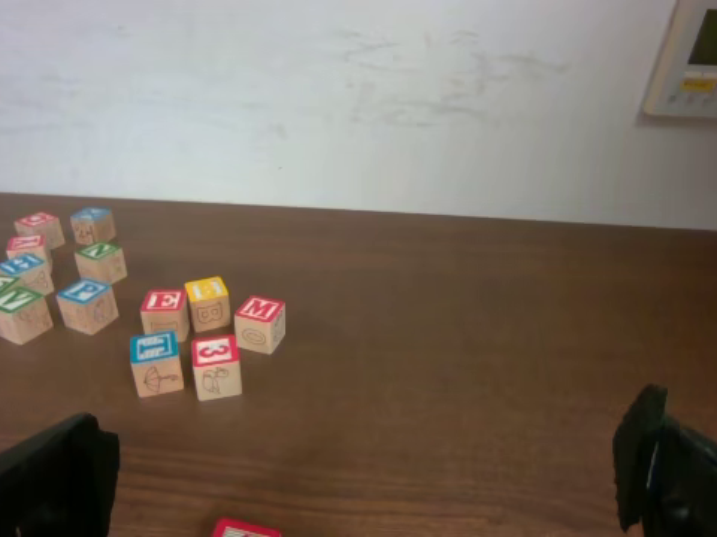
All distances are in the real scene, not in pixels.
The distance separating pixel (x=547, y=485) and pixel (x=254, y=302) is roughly 24 cm.
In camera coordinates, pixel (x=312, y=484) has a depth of 28 cm.
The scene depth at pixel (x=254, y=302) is 38 cm.
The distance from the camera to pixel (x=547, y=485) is 29 cm.
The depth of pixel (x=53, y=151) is 59 cm.
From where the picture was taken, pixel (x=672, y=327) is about 44 cm away.
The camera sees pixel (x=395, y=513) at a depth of 26 cm.
